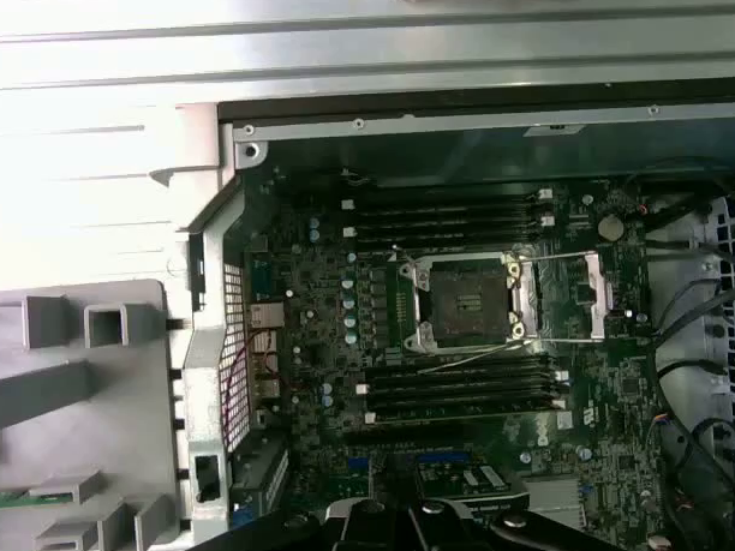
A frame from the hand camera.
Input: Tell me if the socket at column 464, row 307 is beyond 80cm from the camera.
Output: no
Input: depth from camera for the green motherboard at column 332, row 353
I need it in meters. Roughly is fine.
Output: around 0.36m
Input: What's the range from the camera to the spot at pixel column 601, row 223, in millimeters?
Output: around 366mm
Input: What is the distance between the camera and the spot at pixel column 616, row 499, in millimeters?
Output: around 360mm
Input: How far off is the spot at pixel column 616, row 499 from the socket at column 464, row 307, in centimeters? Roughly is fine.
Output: around 19cm
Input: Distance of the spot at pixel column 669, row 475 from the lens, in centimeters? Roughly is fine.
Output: around 36cm
